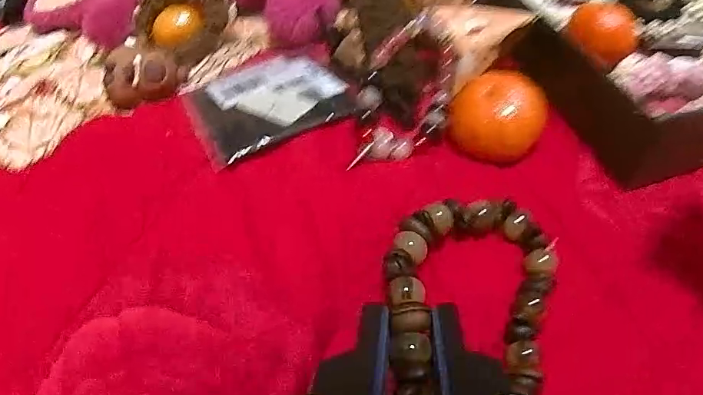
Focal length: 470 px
In the camera view, which way is the loose orange near (498, 116) from the black barcode pouch near (271, 99): left or right?
right
Does the loose orange near (498, 116) measure under 0.06 m across? True or false?
true
